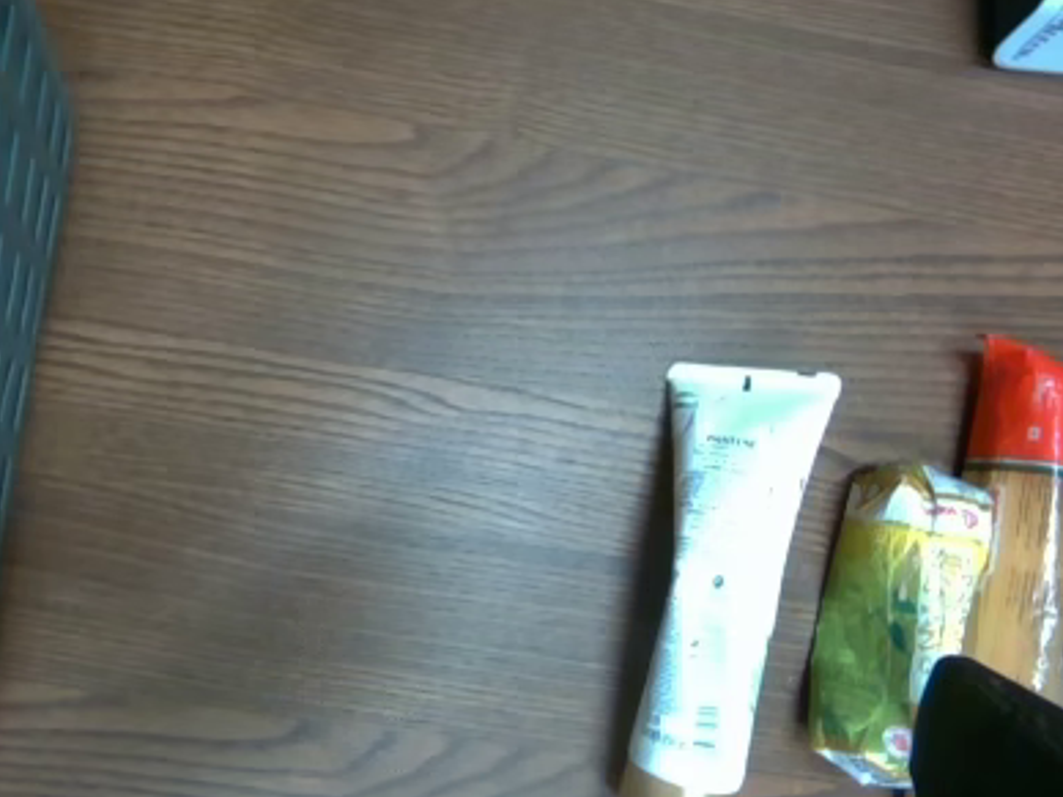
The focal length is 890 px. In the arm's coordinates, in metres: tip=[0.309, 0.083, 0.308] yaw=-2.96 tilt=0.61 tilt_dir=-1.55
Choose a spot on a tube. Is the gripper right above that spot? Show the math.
Tube: at (749, 412)
Where the gripper would land: (356, 563)
Offset right in the picture ≈ 0.172 m
Offset up in the picture ≈ 0.068 m
Picture right, in the arm's axes = (cos(yaw), sin(yaw)) = (cos(-2.96), sin(-2.96)) = (-0.984, -0.181)
Picture up, in the arm's axes = (-sin(yaw), cos(yaw)) = (0.181, -0.984)
Move = offset right × picture right + offset up × picture up = 0.172 × (-0.984, -0.181) + 0.068 × (0.181, -0.984) = (-0.157, -0.098) m
Target = tip + move = (0.309, 0.083) + (-0.157, -0.098) = (0.152, -0.015) m
Length of the move = √((-0.157)² + (-0.098)²) = 0.185 m
Lined up (within 0.02 m)? 0.185 ≥ 0.02, so no
